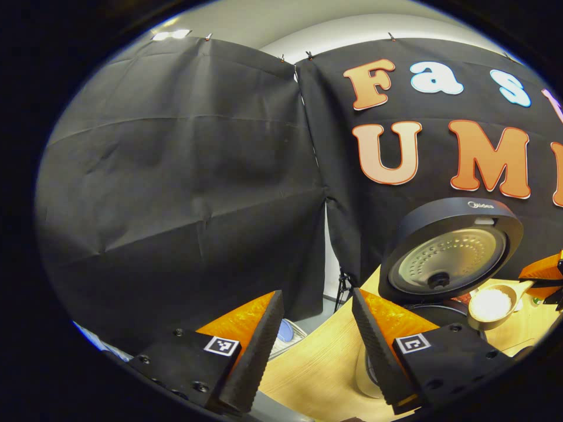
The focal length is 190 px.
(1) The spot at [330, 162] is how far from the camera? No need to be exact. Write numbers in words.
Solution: thirty-seven inches
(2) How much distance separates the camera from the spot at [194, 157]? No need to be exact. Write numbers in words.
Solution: twenty-one inches
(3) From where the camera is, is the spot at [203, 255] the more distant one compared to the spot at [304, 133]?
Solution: nope
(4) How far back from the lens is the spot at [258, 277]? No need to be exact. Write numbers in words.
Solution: twenty-nine inches
